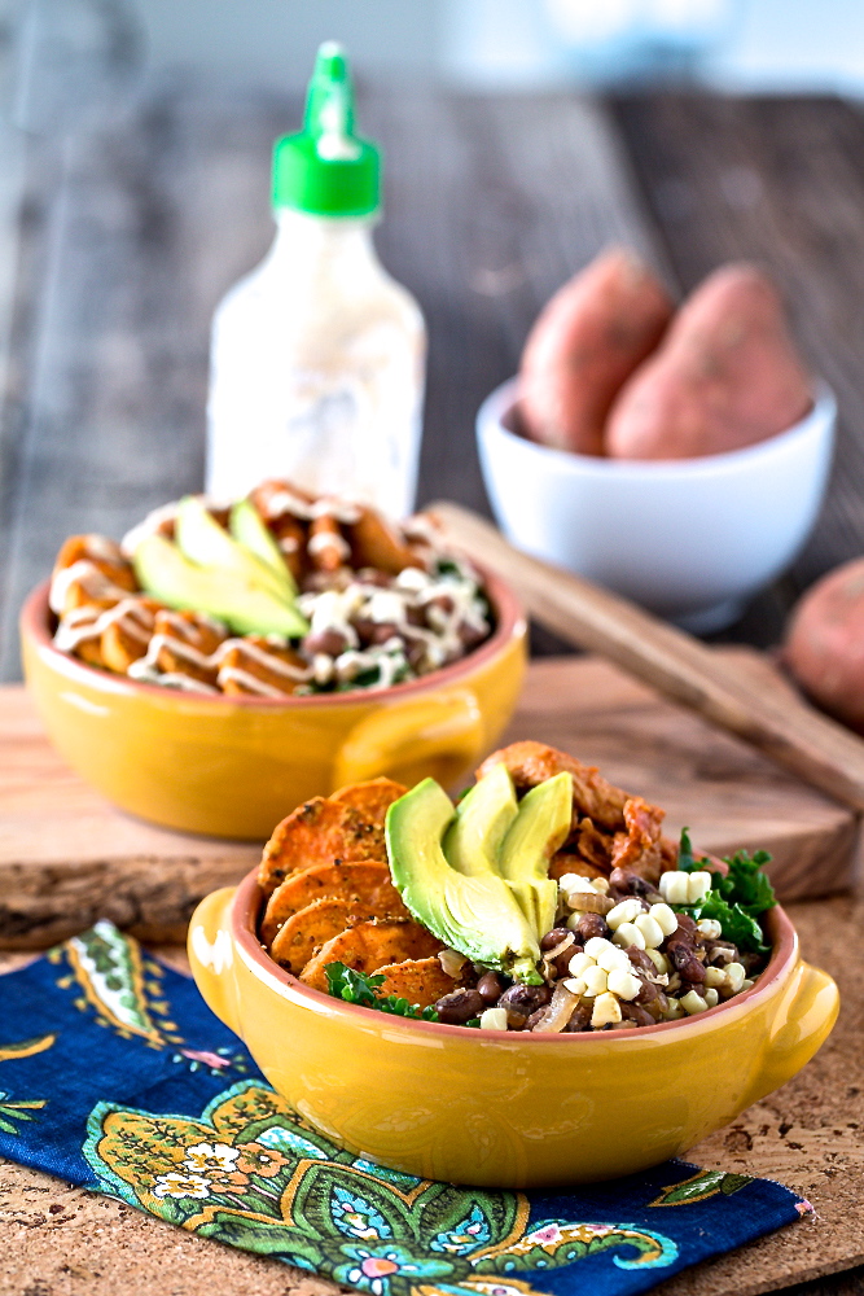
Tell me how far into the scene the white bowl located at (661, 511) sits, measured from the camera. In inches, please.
42.0 inches
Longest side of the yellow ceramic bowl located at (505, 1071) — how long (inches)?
6.4 inches
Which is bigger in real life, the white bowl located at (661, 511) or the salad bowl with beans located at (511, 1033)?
the salad bowl with beans
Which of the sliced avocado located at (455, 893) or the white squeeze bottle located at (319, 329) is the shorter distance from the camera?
the sliced avocado
